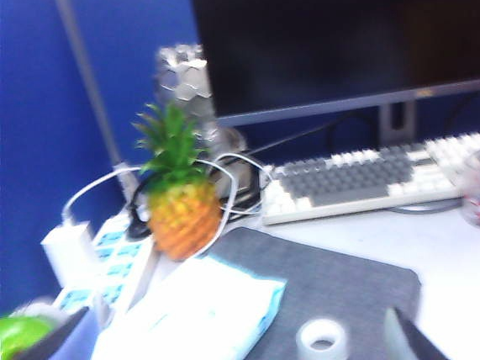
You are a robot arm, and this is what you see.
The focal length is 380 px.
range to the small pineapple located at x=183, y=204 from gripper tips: 42.8 cm
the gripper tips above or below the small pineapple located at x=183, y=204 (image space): below
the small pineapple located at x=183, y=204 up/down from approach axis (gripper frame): 21.9 cm down
